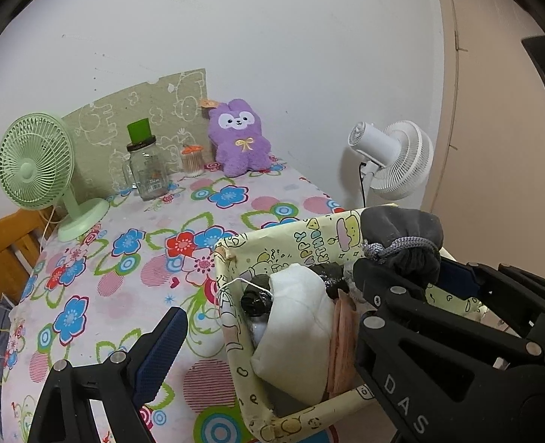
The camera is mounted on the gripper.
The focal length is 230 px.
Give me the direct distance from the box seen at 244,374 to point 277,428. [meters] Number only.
0.035
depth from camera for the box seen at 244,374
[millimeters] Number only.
102
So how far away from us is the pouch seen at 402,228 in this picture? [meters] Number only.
0.112
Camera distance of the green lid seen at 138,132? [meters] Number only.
0.415
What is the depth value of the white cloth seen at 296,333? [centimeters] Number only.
13.1
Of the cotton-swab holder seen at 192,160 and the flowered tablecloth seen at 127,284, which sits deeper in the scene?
cotton-swab holder
